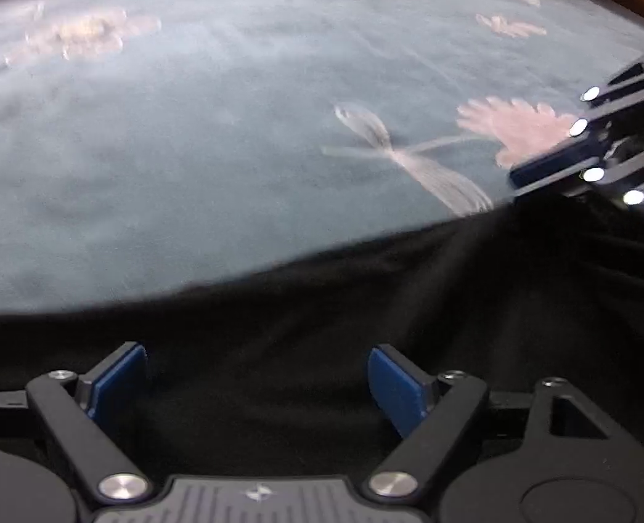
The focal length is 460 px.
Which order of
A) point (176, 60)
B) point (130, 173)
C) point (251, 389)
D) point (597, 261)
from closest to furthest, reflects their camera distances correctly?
point (251, 389), point (597, 261), point (130, 173), point (176, 60)

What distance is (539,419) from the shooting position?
8.0 centimetres

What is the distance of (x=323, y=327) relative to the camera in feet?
0.60

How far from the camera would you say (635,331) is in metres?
0.19

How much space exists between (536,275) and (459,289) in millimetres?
50

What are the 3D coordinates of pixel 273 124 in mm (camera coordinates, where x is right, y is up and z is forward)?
(-31, 91, 293)

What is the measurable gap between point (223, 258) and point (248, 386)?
0.07 metres

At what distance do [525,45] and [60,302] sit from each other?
564mm

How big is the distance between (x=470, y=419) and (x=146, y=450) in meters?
0.11

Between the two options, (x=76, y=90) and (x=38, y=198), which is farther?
(x=76, y=90)

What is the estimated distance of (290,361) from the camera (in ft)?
0.56

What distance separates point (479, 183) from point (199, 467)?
0.738 ft

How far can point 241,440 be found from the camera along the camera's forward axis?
0.15 m

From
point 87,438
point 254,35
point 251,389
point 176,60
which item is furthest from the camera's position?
point 254,35

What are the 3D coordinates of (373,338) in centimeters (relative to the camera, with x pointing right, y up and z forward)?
(2.1, -3.1, 18.1)

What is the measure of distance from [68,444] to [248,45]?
401 millimetres

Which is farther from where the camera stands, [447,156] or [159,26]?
[159,26]

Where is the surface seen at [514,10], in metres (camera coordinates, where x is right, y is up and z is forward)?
(0.320, 0.387, 0.605)

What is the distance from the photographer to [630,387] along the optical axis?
17.7cm

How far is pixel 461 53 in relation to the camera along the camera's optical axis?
0.44 metres

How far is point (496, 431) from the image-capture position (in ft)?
0.30

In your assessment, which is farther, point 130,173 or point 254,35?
point 254,35

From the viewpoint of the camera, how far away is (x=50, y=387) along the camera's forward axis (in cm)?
8.2
